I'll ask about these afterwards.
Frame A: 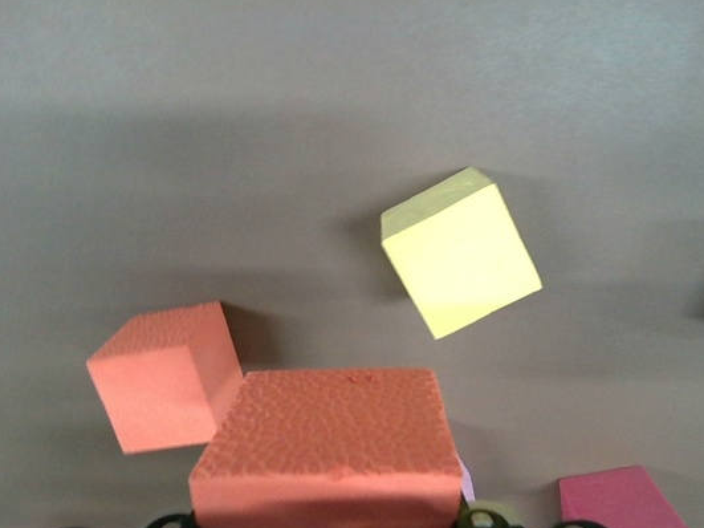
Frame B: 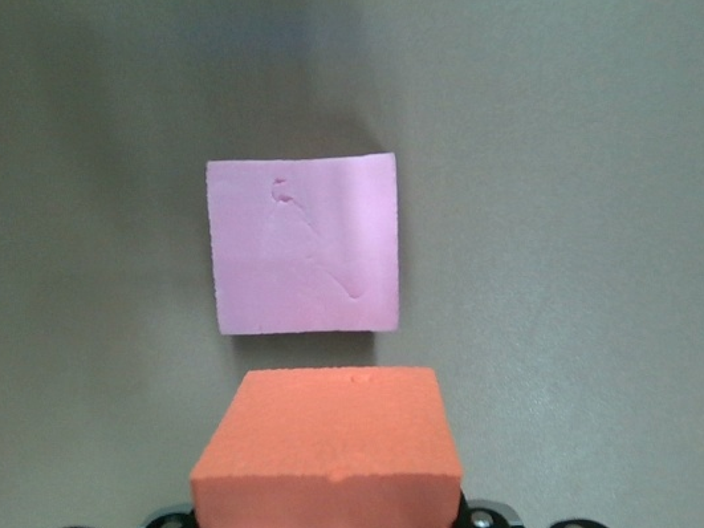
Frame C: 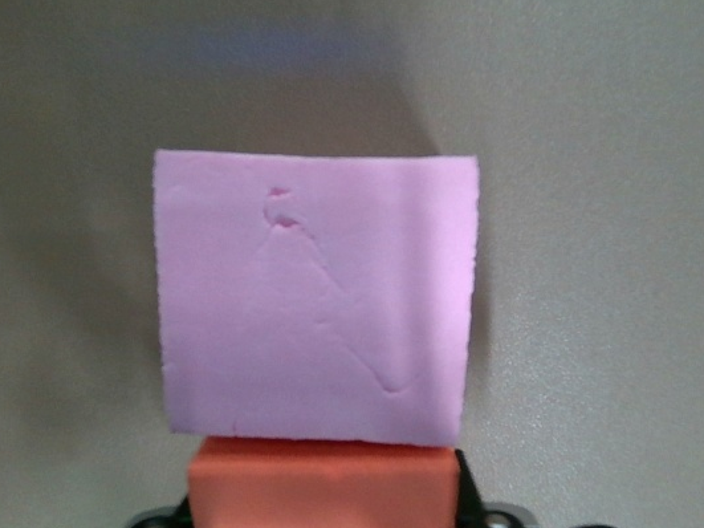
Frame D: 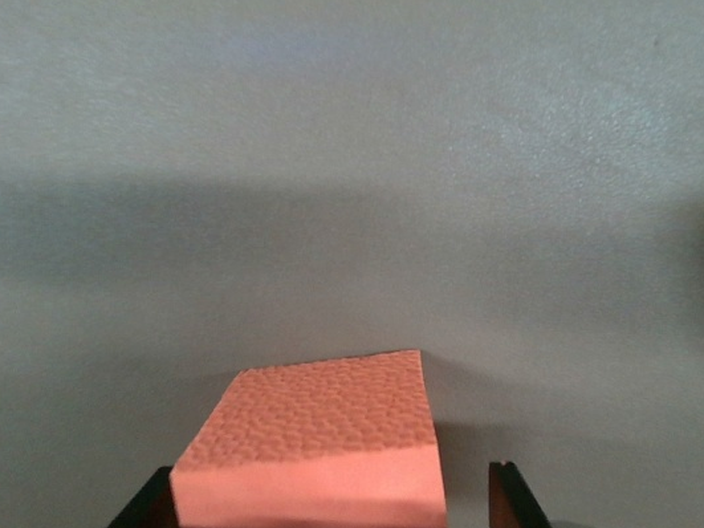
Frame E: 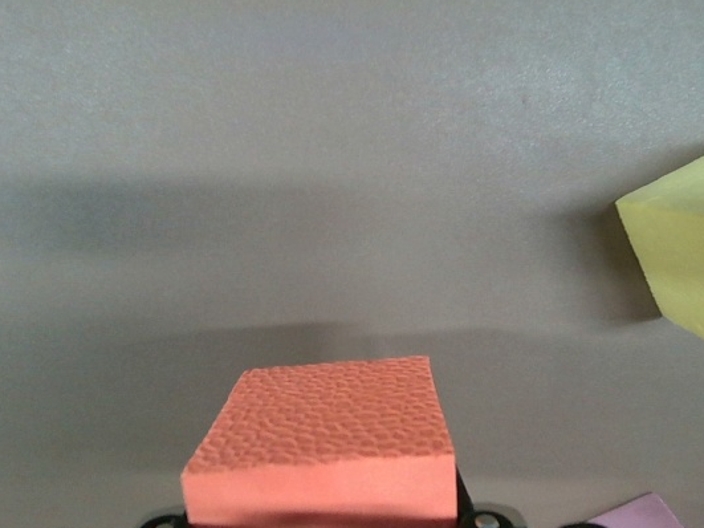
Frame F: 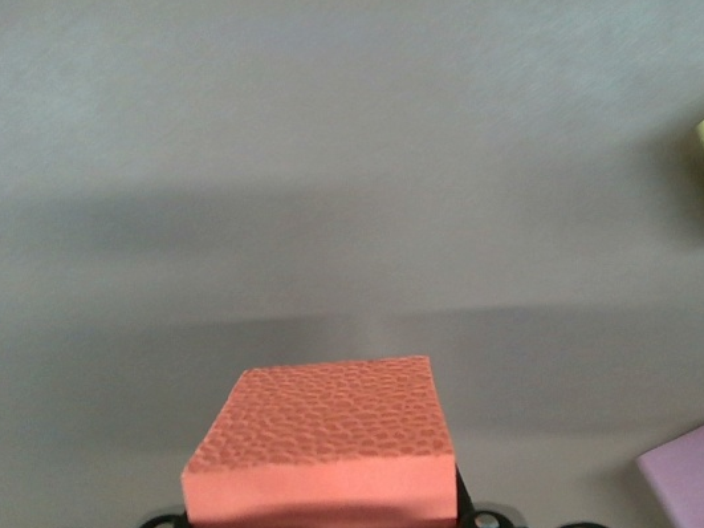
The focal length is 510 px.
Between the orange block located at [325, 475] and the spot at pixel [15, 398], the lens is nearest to the orange block located at [325, 475].
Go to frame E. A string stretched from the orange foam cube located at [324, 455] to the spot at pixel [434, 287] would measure 0.116 m.
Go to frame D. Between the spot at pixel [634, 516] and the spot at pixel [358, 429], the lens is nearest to the spot at pixel [358, 429].
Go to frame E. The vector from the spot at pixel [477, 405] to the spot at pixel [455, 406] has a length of 0.010 m.
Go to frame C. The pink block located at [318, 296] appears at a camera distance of 0.104 m.
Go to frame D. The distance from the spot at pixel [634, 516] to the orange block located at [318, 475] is 0.130 m.
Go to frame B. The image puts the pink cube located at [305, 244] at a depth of 0.177 m.
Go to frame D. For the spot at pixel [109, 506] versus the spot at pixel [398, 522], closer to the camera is the spot at pixel [398, 522].
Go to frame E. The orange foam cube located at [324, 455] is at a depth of 0.118 m.
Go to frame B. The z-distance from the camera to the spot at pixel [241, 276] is 0.180 m.
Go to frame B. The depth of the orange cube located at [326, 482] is 0.110 m.
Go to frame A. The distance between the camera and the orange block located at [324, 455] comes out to 0.115 m.
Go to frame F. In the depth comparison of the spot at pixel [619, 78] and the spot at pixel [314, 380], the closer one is the spot at pixel [314, 380].
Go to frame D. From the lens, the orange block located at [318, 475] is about 0.107 m away.
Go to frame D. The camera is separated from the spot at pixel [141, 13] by 0.151 m.
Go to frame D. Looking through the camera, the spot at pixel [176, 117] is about 0.155 m away.
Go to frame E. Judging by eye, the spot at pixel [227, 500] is 0.117 m from the camera.
